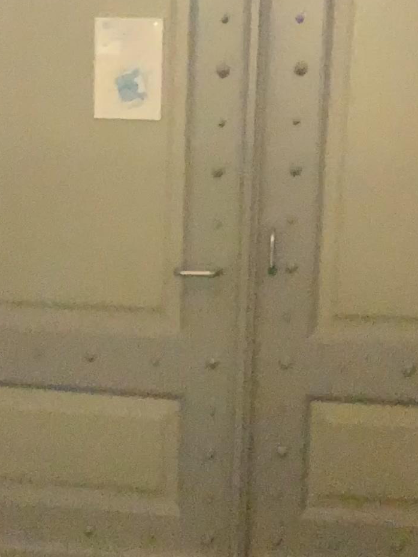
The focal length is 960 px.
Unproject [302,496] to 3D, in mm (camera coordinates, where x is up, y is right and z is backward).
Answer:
(-702, 302, -3120)

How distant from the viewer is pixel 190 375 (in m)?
3.06

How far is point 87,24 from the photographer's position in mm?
2925

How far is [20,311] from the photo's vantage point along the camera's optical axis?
3096 mm

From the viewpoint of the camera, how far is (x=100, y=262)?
3.04 meters

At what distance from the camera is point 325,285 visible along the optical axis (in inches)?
118

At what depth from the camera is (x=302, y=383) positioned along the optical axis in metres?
3.06

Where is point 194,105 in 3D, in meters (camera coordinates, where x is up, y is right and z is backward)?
(0.53, -0.04, -2.92)

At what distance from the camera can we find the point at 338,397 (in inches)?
120

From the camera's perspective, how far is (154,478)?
3128 millimetres

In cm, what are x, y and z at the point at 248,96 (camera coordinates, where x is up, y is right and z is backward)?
(55, 12, -291)

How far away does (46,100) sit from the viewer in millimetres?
2980
